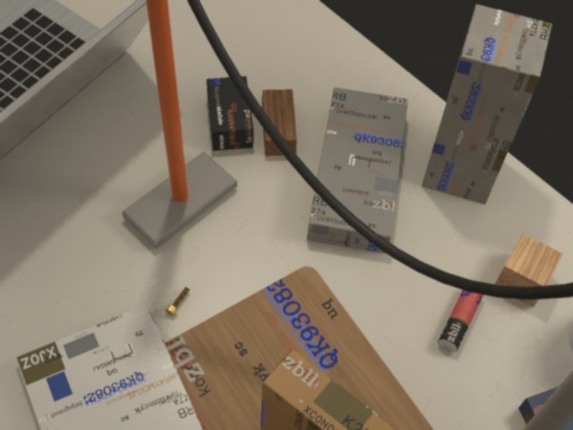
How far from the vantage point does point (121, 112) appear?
1003 mm

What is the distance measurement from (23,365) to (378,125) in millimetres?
444

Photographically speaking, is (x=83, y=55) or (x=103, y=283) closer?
(x=83, y=55)

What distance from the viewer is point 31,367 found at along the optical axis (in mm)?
823

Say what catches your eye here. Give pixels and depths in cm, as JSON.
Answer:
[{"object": "bolt", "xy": [178, 300], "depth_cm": 87.2}]

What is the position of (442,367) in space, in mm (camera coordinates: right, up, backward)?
(152, -148, -853)

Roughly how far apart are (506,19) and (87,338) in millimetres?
496

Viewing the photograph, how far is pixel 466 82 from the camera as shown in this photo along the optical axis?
2.659 feet

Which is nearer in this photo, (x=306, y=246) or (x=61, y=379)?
(x=61, y=379)

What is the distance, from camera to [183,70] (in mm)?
1040

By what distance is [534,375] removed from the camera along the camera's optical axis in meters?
0.853

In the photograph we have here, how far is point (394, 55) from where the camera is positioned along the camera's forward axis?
211.8 cm

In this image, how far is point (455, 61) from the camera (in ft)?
6.937

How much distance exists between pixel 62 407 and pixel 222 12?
20.91 inches

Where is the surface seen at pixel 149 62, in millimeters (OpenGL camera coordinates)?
(-164, 182, -1044)

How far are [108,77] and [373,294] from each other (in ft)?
1.335

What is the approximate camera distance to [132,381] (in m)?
0.820

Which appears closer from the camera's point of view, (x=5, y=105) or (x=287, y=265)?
(x=287, y=265)
